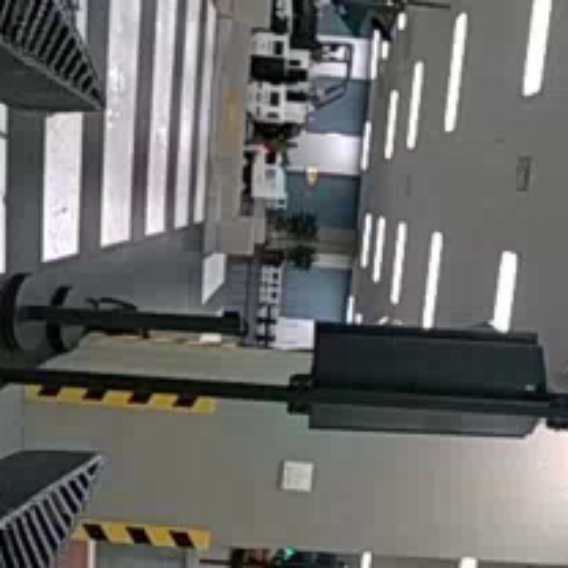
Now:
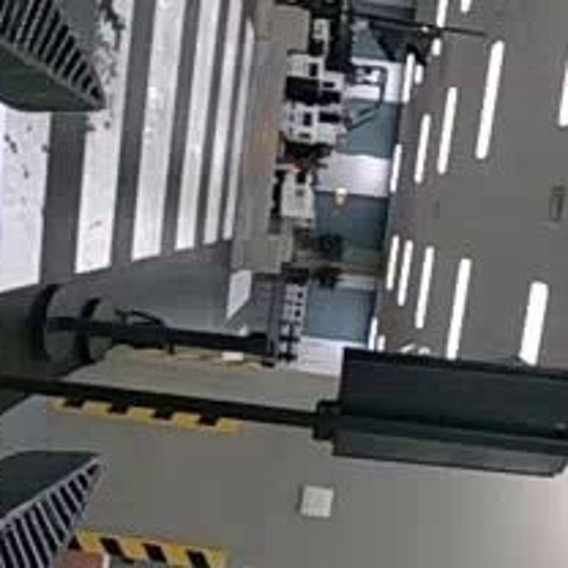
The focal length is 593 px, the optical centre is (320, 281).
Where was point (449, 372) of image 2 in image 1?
[419, 341]
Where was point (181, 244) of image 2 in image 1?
[151, 229]
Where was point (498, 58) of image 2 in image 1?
[462, 31]
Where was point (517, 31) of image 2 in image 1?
[479, 2]
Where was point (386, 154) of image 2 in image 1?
[356, 131]
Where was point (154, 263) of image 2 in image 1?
[124, 249]
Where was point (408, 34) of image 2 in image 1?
[372, 8]
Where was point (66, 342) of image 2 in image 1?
[38, 331]
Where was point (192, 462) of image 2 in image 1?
[171, 444]
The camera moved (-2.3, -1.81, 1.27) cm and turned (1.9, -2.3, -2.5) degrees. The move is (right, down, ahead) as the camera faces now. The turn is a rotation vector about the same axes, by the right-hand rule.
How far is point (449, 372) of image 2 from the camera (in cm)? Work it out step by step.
Same point in image 1: (419, 341)
Lens distortion: small
Corrected for the turn = (419, 341) rotated by (-1.9, 2.3, 2.5) degrees = (441, 366)
Shift in x = 441 − 449 = -8 px, too small to triangulate
Depth ≈ 177.7 cm
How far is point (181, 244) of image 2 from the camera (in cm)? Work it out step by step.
Same point in image 1: (151, 229)
Lens distortion: small
Corrected for the turn = (151, 229) rotated by (-1.9, 2.3, 2.5) degrees = (179, 242)
Shift in x = 179 − 181 = -2 px, too small to triangulate
Depth ≈ 439.0 cm
